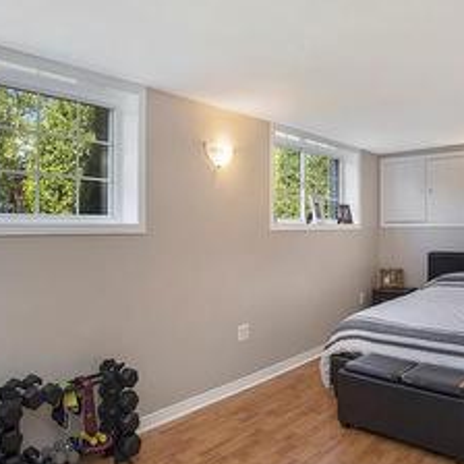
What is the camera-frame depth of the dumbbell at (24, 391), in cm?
235.7
